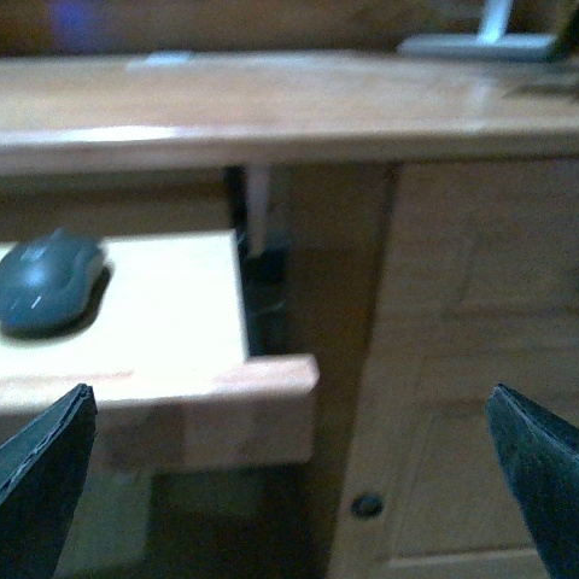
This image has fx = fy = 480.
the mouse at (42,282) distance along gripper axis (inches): 5.9
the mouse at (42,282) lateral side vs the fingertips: left
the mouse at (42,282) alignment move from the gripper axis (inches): 4.7 to the left; 2.1 down
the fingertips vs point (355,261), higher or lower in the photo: lower
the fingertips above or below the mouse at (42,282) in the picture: below
